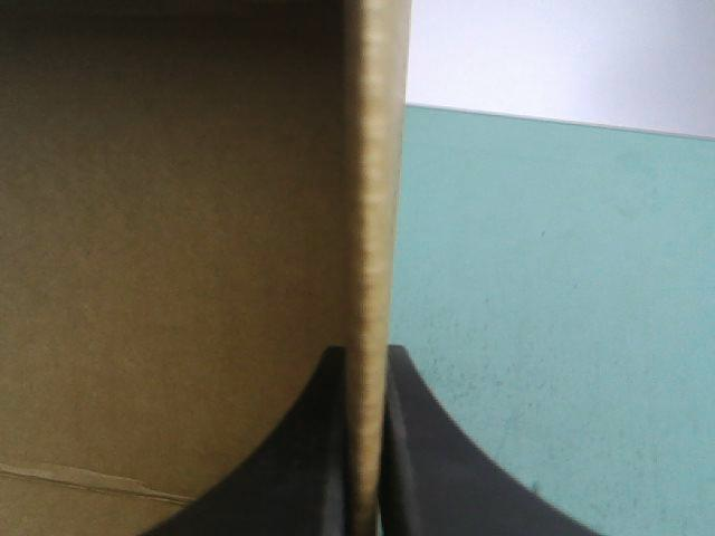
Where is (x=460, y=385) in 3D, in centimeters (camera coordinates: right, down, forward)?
(8.1, 11.1, 42.7)

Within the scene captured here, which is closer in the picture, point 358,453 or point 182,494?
point 358,453

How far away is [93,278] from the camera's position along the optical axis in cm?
17.6

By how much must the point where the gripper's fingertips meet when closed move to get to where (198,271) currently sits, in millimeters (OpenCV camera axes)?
(-50, -23, 49)

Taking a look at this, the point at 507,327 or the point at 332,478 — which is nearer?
the point at 332,478

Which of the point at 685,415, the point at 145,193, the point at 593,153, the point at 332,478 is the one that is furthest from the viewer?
the point at 593,153

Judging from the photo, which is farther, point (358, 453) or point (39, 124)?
point (39, 124)

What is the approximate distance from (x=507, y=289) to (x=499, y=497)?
419 millimetres

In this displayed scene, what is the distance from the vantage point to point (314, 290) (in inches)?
6.61

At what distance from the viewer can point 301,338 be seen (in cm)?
17.1

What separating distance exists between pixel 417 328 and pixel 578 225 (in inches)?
7.22

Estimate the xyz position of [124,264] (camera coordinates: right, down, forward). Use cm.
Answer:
(-7.2, 0.7, 17.4)

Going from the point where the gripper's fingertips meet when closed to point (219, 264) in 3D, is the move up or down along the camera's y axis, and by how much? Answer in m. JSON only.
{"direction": "up", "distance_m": 0.025}

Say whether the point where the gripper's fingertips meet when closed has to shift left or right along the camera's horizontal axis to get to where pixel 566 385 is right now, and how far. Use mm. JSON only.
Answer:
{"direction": "right", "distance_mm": 161}

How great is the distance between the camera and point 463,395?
0.423 meters

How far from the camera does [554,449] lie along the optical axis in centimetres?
40.4

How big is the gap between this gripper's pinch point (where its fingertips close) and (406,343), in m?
0.329

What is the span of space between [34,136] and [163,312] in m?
0.066

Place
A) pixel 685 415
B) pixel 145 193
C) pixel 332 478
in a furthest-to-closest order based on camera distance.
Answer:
pixel 685 415, pixel 145 193, pixel 332 478

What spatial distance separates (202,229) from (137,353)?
0.048 metres

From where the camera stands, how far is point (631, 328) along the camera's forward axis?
452 mm

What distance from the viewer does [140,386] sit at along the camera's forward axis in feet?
0.596

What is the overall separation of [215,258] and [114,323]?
1.61 inches

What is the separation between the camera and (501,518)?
0.062 meters

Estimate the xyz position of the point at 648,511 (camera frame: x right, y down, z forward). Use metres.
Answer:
(0.201, 0.186, 0.383)

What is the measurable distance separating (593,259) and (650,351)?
88 mm

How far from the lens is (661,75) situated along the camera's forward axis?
60.9 centimetres
